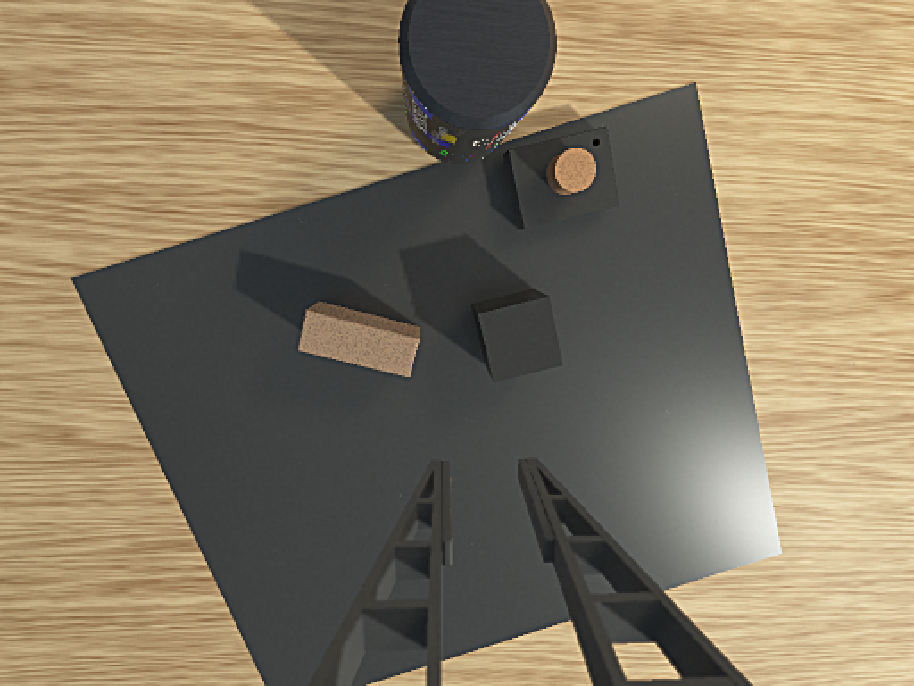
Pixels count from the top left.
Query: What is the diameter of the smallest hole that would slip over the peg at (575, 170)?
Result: 25 millimeters.
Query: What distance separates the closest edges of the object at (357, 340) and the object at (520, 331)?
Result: 38 millimeters.
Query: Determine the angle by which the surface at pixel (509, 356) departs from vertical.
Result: 90°.
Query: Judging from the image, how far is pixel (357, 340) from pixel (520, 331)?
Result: 99 millimeters.
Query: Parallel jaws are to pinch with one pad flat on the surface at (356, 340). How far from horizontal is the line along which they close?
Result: 90°.
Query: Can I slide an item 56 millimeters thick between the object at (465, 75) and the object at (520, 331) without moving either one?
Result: Yes.
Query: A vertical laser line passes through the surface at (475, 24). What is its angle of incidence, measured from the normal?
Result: 0°.
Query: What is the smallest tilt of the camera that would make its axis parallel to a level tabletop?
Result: 77°.
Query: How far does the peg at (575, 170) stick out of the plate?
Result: 21 millimeters.
